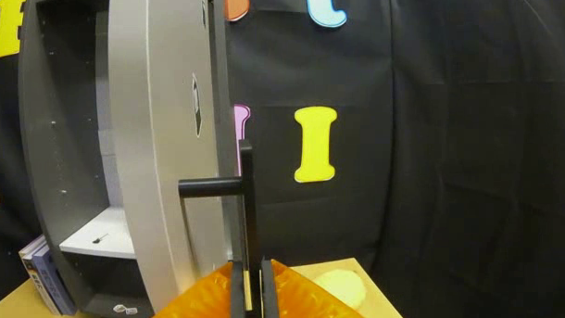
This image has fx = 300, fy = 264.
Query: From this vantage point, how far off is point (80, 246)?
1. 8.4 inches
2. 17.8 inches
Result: 2. 17.8 inches
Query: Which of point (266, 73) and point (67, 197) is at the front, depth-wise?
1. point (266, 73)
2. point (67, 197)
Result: 2. point (67, 197)
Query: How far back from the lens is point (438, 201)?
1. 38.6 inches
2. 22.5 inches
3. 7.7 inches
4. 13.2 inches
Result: 1. 38.6 inches
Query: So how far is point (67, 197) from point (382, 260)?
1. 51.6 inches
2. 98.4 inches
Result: 1. 51.6 inches
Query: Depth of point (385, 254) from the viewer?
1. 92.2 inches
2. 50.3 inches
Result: 2. 50.3 inches
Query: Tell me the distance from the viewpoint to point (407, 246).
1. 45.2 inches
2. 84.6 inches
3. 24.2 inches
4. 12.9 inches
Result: 1. 45.2 inches
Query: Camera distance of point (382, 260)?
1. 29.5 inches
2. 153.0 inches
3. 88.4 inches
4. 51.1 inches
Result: 4. 51.1 inches
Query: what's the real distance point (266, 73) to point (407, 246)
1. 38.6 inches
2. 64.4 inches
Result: 1. 38.6 inches
